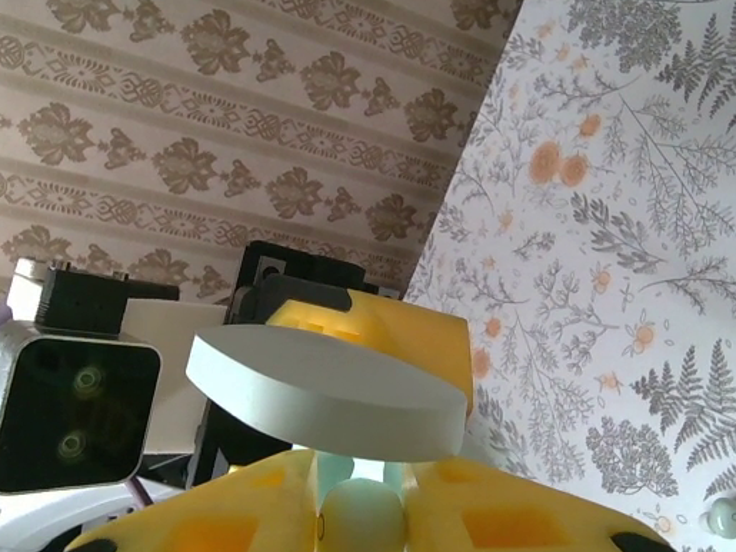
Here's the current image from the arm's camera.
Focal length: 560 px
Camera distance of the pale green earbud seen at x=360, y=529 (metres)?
About 0.084m
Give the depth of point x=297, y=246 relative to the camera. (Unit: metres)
About 0.726m
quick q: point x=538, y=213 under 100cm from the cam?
Yes
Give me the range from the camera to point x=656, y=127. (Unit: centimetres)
About 41.6cm
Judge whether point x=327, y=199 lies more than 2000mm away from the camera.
No
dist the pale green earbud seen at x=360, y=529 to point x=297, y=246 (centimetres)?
About 65.3cm
